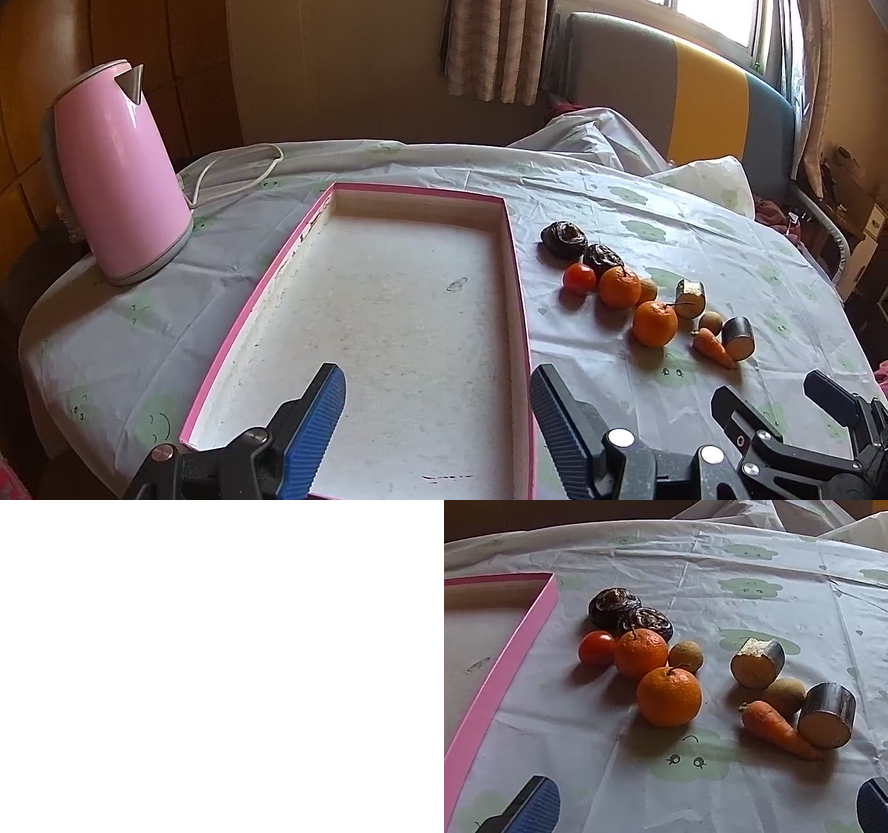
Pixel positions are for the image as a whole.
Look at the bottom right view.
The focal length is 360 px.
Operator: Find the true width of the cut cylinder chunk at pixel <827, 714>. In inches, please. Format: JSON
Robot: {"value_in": 1.3}
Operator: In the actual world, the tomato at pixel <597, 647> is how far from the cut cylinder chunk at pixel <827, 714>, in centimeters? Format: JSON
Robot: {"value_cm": 17.0}
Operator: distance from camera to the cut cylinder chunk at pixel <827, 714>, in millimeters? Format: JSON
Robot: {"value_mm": 199}
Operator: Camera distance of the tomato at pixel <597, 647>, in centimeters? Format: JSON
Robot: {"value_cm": 26.0}
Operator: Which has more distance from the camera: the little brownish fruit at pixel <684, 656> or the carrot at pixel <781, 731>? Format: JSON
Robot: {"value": "little brownish fruit"}
